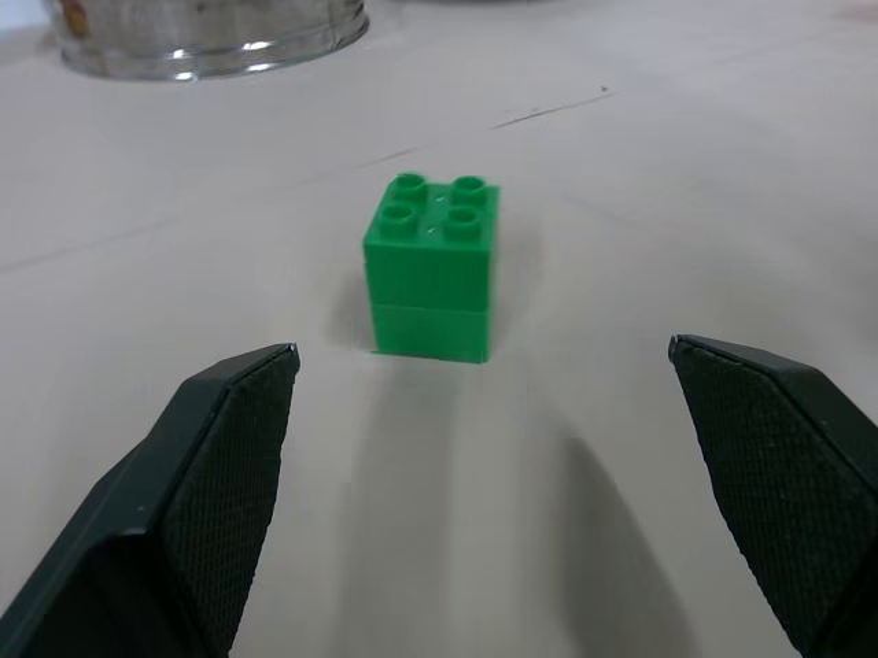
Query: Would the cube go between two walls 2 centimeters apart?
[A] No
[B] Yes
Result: A
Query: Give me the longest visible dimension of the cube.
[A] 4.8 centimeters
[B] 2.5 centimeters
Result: A
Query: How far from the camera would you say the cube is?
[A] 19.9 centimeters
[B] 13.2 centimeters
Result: B
